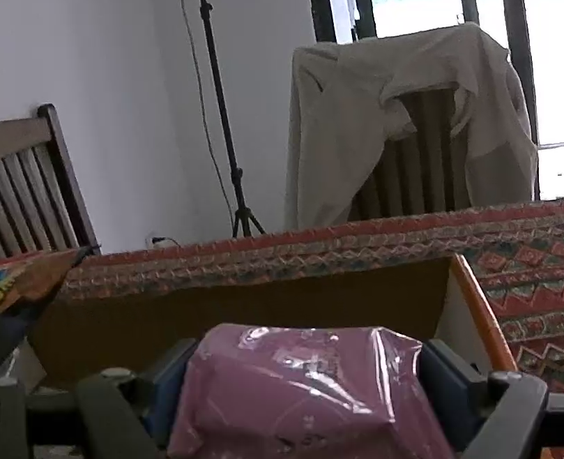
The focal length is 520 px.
The z-distance from the camera to the surface at (286,349) is 13 cm.
The surface at (558,349) lies at roughly 29 cm from the camera.
Measured point to point, the surface at (143,271) and the surface at (21,177) are 60 cm apart.
The photo places the surface at (78,139) at a depth of 130 cm.
The surface at (189,109) appears at a camera distance of 188 cm.
Between the surface at (21,177) and the surface at (143,271), the one lying at greater depth is the surface at (21,177).
The surface at (88,99) has a depth from the camera of 136 cm.
The surface at (286,349) and the surface at (558,349) sit about 24 cm from each other.
